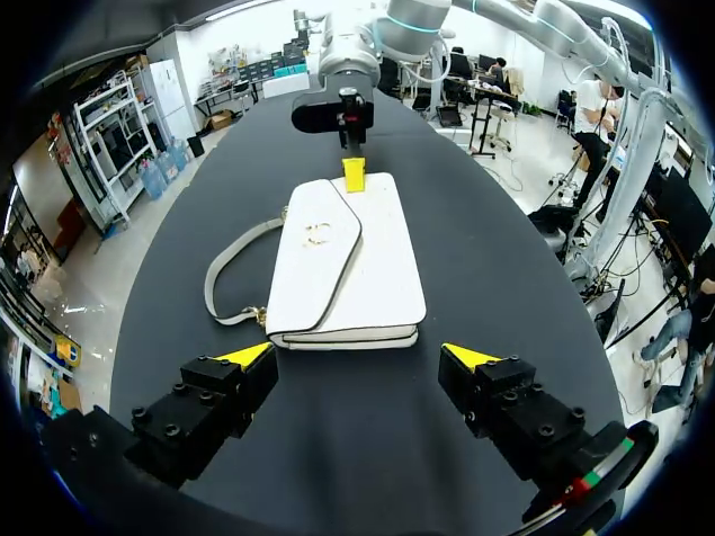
The vector from the bag at pixel (351,261) to the strap at pixel (209,284) has a length of 20 cm.
Between the strap at pixel (209,284) and the bag at pixel (351,261), the one more in the foreground is the bag.
A straight line from the spot at pixel (477,149) to the spot at pixel (228,166) would be 244 cm long.
The depth at the spot at pixel (208,315) is 25 cm.
In this image, the depth of the spot at pixel (477,149) is roughly 206 cm.
Seen from the camera, the spot at pixel (331,219) lies at a depth of 25 cm.
In camera coordinates, the spot at pixel (228,166) has a depth of 52 cm.
